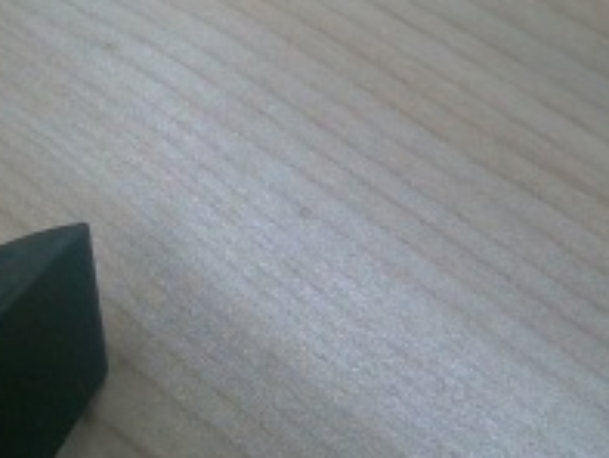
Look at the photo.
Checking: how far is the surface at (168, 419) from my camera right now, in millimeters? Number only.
107
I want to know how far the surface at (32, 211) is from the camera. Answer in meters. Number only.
0.125
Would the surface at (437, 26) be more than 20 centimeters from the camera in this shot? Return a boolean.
False
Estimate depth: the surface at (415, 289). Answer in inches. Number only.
4.4
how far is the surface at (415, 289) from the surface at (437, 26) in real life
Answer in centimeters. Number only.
5.8
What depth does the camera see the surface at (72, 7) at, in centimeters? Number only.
14.6
